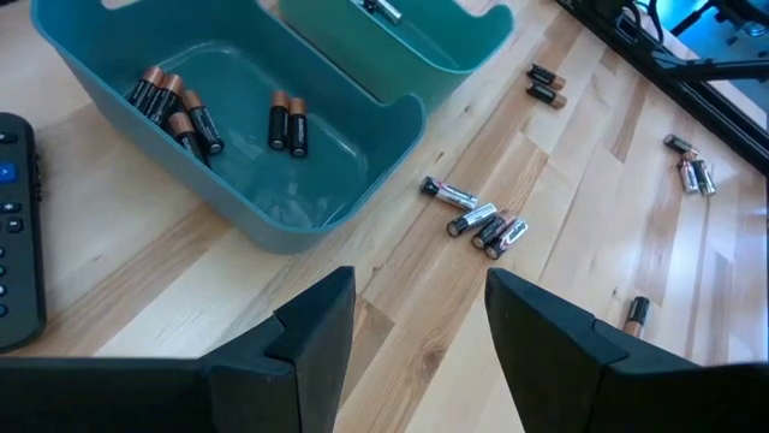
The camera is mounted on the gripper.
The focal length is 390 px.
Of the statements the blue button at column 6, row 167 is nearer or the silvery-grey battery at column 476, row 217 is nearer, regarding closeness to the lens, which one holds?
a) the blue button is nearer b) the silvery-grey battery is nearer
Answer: a)
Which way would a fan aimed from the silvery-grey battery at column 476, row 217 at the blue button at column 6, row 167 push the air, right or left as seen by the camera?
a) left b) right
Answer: a)
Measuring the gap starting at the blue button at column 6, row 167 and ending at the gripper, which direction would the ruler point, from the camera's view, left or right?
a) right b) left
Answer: a)
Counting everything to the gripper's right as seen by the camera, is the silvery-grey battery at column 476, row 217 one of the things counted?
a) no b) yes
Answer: b)
